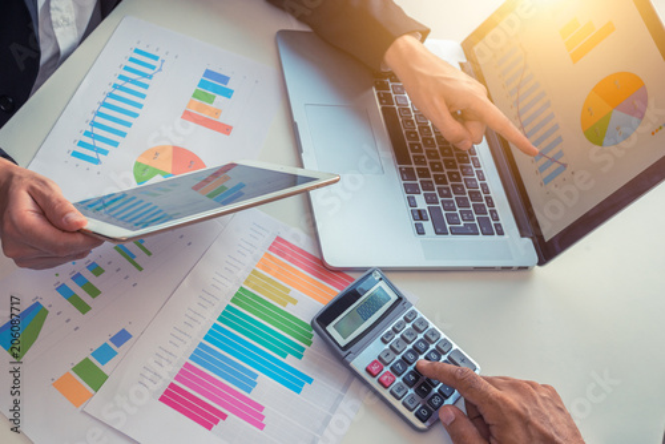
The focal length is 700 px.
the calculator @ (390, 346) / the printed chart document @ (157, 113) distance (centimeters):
31
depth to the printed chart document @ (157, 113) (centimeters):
67
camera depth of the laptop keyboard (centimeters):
70
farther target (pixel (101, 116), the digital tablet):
pixel (101, 116)
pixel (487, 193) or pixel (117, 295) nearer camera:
pixel (117, 295)
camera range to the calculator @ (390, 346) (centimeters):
59
